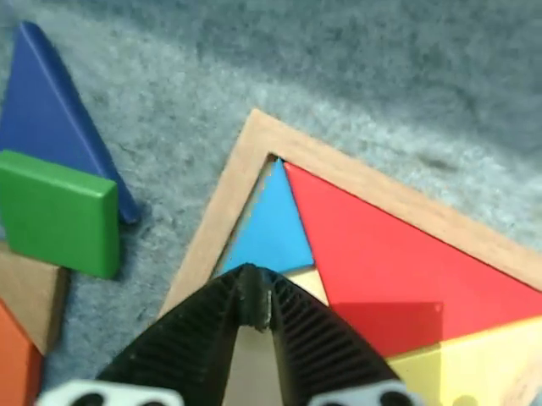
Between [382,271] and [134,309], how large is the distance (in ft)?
0.285

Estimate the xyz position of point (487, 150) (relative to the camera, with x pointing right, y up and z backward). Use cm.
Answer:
(6.4, 1.6, -11.9)

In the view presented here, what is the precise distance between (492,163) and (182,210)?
10.0 centimetres

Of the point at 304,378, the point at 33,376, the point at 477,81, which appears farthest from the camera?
the point at 33,376

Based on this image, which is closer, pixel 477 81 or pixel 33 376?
pixel 477 81

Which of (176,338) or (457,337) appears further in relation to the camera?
(457,337)

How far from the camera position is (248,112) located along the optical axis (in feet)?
0.396

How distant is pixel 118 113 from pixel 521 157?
128 mm

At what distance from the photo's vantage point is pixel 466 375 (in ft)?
0.404

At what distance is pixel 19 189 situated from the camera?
4.33 inches

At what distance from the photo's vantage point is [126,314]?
136mm

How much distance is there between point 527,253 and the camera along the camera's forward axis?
0.379ft

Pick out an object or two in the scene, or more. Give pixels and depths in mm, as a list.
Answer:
- big red triangle (381, 262): 117 mm
- light blue triangle (268, 222): 117 mm
- square wooden tray (221, 213): 118 mm

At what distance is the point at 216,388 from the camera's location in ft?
0.295

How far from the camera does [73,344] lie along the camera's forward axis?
14.0 cm

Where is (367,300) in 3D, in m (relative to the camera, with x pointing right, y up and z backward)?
(0.027, -0.031, -0.120)

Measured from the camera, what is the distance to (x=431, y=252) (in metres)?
0.116

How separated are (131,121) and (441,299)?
11.3 cm
